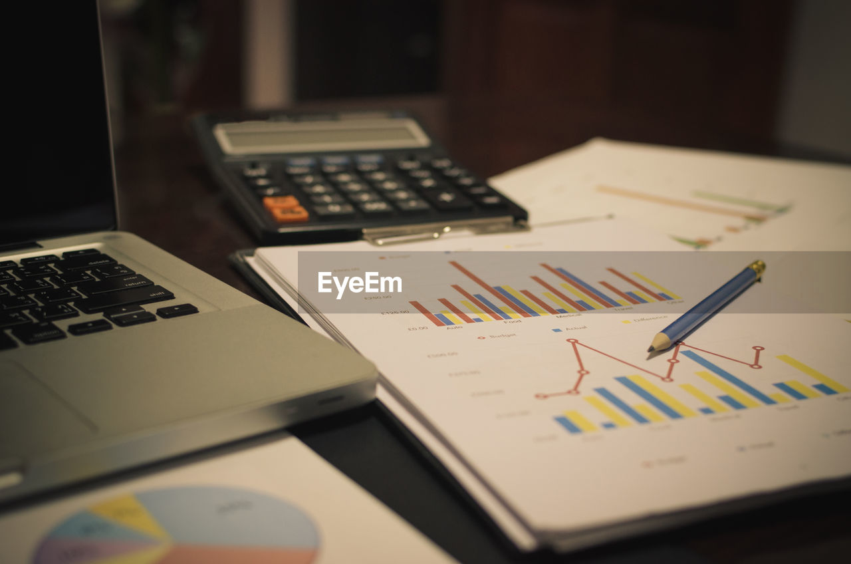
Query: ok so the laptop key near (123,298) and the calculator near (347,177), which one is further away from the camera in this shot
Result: the calculator
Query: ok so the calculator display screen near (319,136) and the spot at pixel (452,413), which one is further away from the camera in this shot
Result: the calculator display screen near (319,136)
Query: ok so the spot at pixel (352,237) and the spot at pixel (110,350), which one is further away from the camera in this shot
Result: the spot at pixel (352,237)
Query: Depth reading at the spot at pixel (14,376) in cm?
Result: 41.0 cm
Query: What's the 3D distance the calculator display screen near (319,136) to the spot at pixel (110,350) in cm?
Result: 30.0 cm
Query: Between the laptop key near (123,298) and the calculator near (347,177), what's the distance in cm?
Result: 20.3 cm
